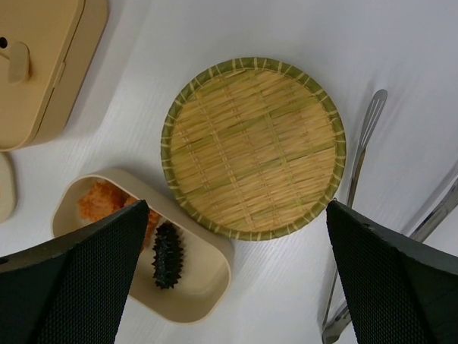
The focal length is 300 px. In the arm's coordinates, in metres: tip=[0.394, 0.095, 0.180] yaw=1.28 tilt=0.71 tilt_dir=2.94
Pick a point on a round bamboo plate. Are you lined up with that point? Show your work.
Round bamboo plate: pixel (253, 137)
Where the gripper would land if lowered vertically: (248, 159)
Offset right in the image ~ 0.005 m
Offset up in the image ~ 0.022 m
Image right, in the arm's axes = (cos(yaw), sin(yaw)) = (cos(1.28), sin(1.28)) = (0.287, 0.958)
Image up, in the arm's axes = (-sin(yaw), cos(yaw)) = (-0.958, 0.287)
Move = offset right * image right + offset up * image up = 0.005 * (0.287, 0.958) + 0.022 * (-0.958, 0.287) = (-0.020, 0.011) m
Target = tip + move = (0.394, 0.095) + (-0.020, 0.011) = (0.374, 0.106) m
Distance to move = sqrt((-0.020)**2 + 0.011**2) = 0.023 m
Lined up (within 0.02 m)? 0.023 >= 0.02, so no
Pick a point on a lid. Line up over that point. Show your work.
Lid: pixel (7, 184)
Where the gripper would land if lowered vertically: (248, 159)
Offset right in the image ~ -0.269 m
Offset up in the image ~ -0.035 m
Image right, in the arm's axes = (cos(yaw), sin(yaw)) = (cos(1.28), sin(1.28)) = (0.287, 0.958)
Image up, in the arm's axes = (-sin(yaw), cos(yaw)) = (-0.958, 0.287)
Move = offset right * image right + offset up * image up = -0.269 * (0.287, 0.958) + (-0.035) * (-0.958, 0.287) = (-0.044, -0.268) m
Target = tip + move = (0.394, 0.095) + (-0.044, -0.268) = (0.350, -0.173) m
Distance to move = sqrt((-0.044)**2 + (-0.268)**2) = 0.272 m
Lined up before the move (within 0.02 m)? 0.272 >= 0.02, so no
